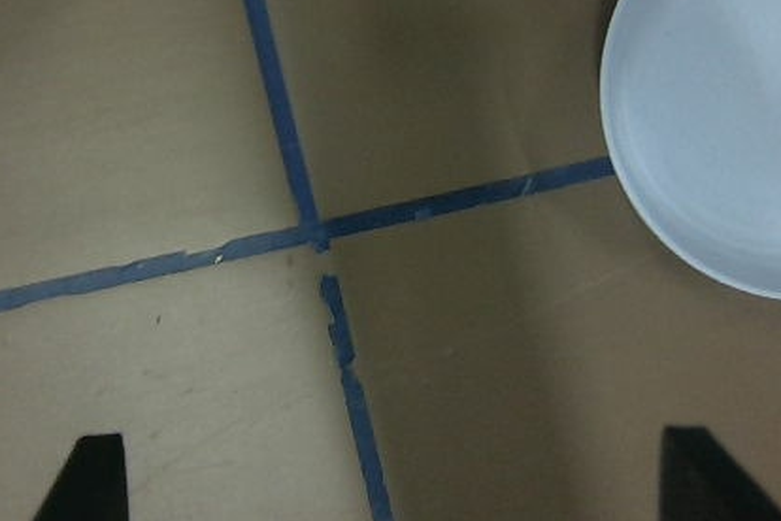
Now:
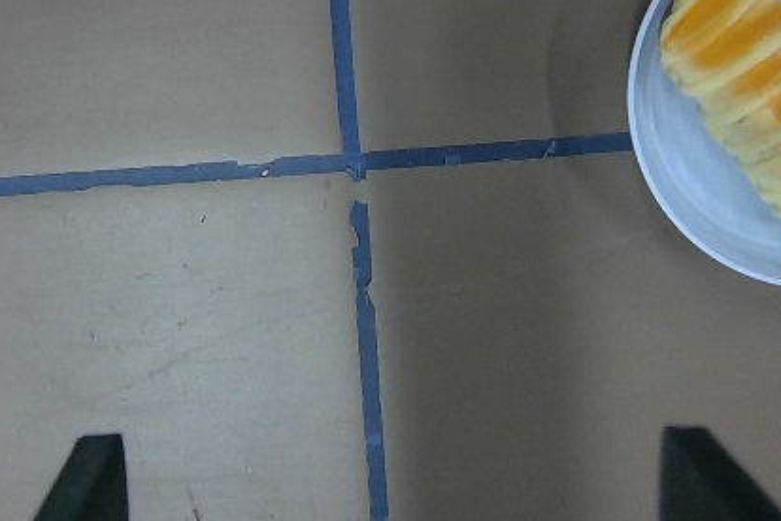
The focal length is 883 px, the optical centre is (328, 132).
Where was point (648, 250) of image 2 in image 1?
[647, 278]
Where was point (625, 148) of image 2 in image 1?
[607, 173]
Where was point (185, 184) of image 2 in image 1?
[131, 285]
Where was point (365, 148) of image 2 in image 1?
[324, 215]
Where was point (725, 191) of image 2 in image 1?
[722, 203]
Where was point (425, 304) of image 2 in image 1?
[414, 374]
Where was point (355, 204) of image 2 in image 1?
[323, 278]
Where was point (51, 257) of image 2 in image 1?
out of view
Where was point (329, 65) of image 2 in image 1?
[268, 131]
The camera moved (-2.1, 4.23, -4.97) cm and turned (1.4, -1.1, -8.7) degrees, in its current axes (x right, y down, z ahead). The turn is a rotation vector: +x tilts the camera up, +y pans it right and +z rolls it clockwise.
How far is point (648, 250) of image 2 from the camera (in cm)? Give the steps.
Same point in image 1: (647, 278)
Lens distortion: small
With the camera's turn undone = (647, 278) rotated by (-1.4, 1.1, 8.7) degrees = (640, 350)
Shift in y = 350 - 250 = 100 px
Pixels from centre = 350 - 132 = 218 px
Depth = (focal length × move down - pixels from centre × move ahead) / shift = (883 × 4.23 - 218 × (-4.97)) / 100 = (3735.09 - (-1083.46)) / 100 = 4818.55 / 100 = 48.2 cm
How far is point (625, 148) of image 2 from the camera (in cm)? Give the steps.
Same point in image 1: (607, 173)
Lens distortion: small
With the camera's turn undone = (607, 173) rotated by (-1.4, 1.1, 8.7) degrees = (615, 238)
Shift in y = 238 - 148 = 90 px
Pixels from centre = 238 - 132 = 106 px
Depth = (focal length × move down - pixels from centre × move ahead) / shift = (883 × 4.23 - 106 × (-4.97)) / 90 = (3735.09 - (-526.82)) / 90 = 4261.91 / 90 = 47.4 cm
